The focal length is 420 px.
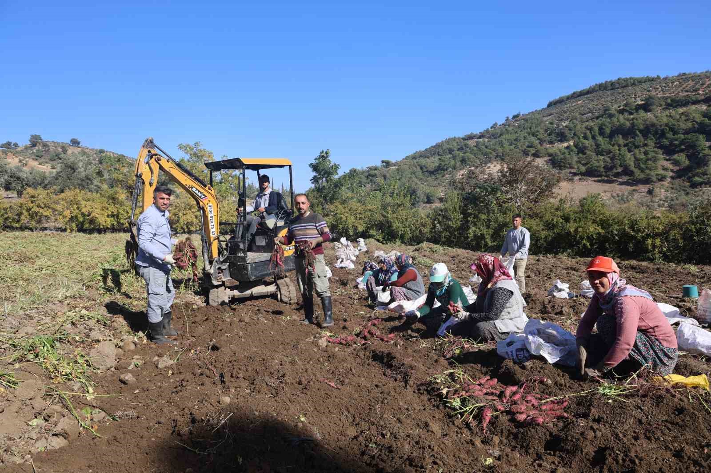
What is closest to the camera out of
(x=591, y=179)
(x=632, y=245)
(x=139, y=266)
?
(x=139, y=266)

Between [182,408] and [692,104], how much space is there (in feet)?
187

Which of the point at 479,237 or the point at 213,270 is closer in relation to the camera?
the point at 213,270

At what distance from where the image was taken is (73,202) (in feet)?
64.5

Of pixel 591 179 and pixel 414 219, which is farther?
pixel 591 179

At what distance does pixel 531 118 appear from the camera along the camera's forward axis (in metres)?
73.9

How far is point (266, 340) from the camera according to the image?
5.46m

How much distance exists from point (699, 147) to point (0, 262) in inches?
1865

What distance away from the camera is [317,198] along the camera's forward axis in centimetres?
2455

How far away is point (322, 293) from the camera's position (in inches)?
237

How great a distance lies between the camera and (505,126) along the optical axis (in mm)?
79938

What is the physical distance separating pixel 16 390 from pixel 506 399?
4.13m

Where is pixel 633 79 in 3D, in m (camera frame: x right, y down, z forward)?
(42.06, -23.80, 63.94)

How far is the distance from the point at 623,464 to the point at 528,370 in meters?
1.26

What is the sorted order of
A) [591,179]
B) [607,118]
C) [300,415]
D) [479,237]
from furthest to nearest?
[607,118]
[591,179]
[479,237]
[300,415]

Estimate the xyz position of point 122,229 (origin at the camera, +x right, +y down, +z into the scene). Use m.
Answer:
(-12.18, -0.36, 22.11)

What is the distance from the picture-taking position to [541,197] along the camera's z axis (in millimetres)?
18000

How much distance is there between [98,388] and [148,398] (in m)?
0.59

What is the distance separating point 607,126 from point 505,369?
54026mm

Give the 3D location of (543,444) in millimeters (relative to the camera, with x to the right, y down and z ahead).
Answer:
(1383, 1530, 3109)

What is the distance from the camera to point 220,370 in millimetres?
4406

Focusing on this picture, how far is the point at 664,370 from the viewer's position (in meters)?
3.50

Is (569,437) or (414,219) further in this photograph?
(414,219)
